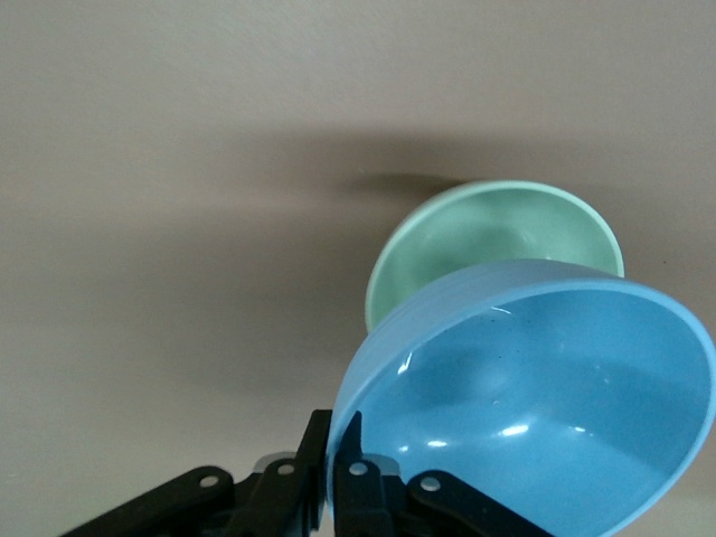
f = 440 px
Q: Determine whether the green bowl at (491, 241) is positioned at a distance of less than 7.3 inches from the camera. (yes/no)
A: no
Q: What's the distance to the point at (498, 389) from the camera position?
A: roughly 7.0 inches
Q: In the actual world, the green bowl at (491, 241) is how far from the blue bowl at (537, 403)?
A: roughly 4.6 inches
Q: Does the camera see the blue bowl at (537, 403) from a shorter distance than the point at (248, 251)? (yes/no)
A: yes
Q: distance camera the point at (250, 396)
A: roughly 12.6 inches
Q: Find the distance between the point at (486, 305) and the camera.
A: roughly 4.6 inches
